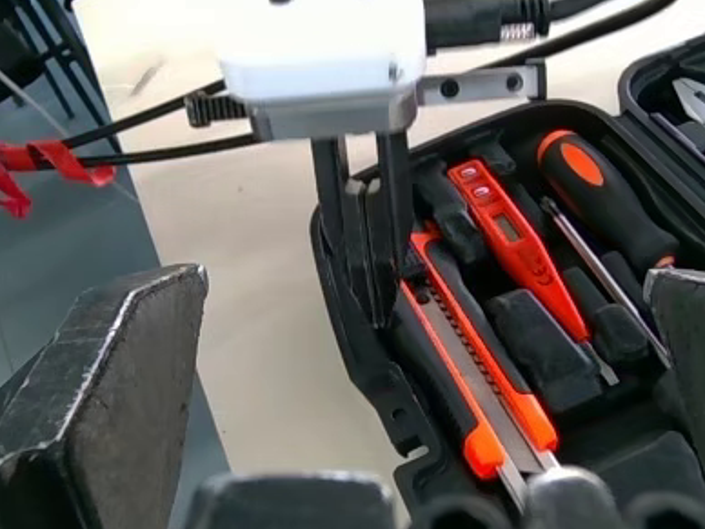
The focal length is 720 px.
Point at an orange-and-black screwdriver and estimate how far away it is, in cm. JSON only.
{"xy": [596, 193], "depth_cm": 27.0}
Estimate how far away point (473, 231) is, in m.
0.277
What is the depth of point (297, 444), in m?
0.250
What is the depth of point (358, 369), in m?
0.252
